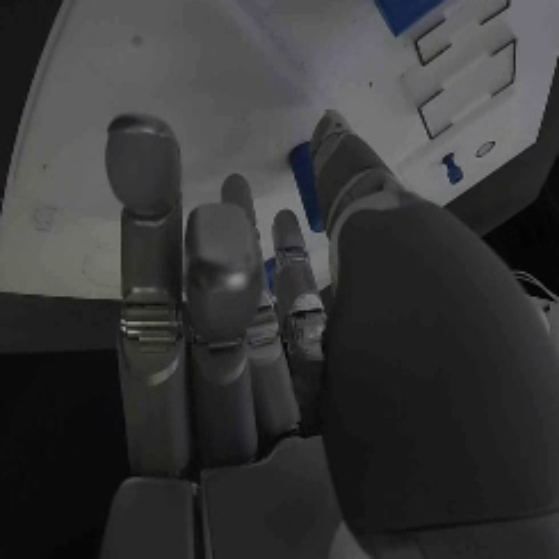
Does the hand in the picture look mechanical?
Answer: Yes, it has smooth grey segments with visible joints.
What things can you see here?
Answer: A grey robotic hand, a pale tabletop, several blue objects, some dark outlines on the surface, and a bit of white cable at the right edge.
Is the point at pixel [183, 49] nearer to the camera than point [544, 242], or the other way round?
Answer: The point at pixel [183, 49]
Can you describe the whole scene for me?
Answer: A grey robotic hand reaches over a pale tabletop, with its fingers and thumb filling much of the view. A few blue items lie on the table, along with dark angular outlines toward the upper right. The picture is dim, and the area around the table is nearly black.
